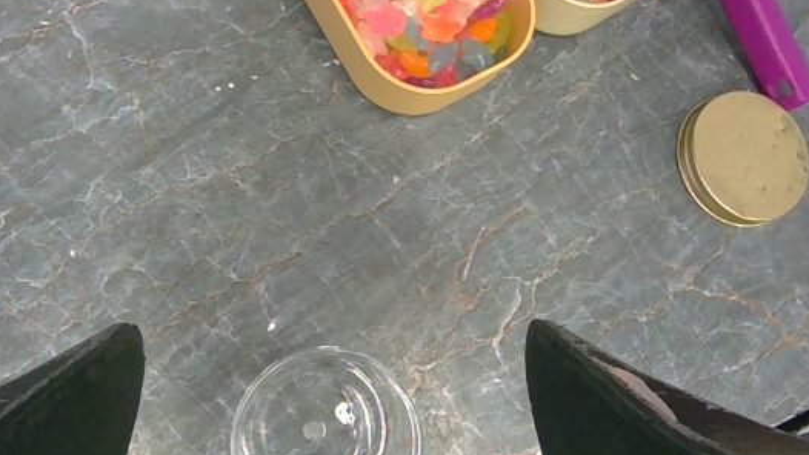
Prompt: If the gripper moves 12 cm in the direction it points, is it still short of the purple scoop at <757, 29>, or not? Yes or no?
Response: yes

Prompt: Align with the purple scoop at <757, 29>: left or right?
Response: Should be right.

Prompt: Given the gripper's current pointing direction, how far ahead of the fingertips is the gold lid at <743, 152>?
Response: Approximately 21.8 cm.

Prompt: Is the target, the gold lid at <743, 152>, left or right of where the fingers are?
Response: Pretty sure it's right.

